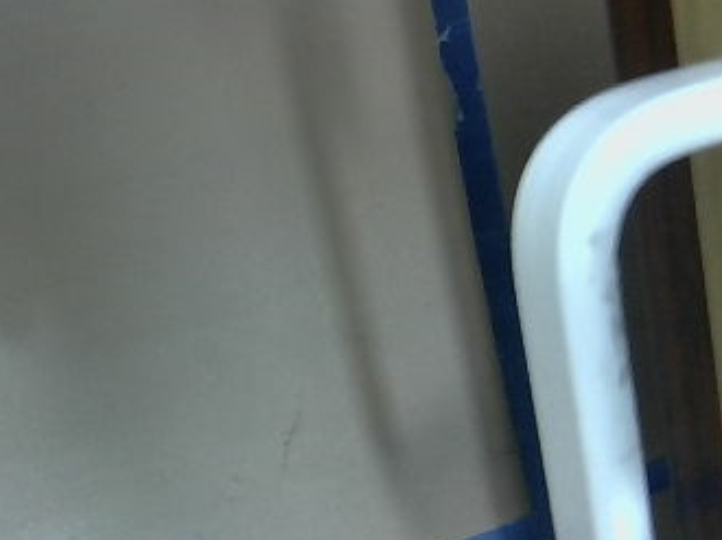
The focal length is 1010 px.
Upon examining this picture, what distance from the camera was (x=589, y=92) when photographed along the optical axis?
289mm

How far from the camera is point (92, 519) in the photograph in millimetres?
262

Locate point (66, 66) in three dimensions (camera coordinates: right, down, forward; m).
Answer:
(-0.071, -0.049, 0.237)

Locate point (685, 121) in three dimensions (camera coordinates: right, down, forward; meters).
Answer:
(0.047, -0.022, 0.155)

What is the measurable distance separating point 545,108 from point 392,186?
4.9cm

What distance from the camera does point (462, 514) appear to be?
0.30m

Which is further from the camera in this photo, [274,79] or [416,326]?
[416,326]

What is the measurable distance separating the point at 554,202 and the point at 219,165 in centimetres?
12.3

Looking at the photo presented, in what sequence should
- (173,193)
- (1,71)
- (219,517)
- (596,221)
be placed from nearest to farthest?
(596,221), (1,71), (173,193), (219,517)

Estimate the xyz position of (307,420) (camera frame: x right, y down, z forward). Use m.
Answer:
(-0.015, 0.041, 0.278)

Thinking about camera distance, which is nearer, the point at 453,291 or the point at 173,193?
the point at 173,193

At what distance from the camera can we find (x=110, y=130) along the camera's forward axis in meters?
0.24

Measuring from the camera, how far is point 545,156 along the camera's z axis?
0.16 meters

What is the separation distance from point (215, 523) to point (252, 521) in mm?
10

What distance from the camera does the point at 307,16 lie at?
0.26 metres

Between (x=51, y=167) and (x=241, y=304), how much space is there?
61 millimetres

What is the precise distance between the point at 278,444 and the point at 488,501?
0.222 ft

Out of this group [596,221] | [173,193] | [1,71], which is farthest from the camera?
[173,193]

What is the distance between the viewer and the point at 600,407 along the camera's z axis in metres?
0.15

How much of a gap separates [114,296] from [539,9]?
137 mm

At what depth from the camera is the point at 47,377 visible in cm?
25.0

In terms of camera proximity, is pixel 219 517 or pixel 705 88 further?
pixel 219 517

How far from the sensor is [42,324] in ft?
0.81
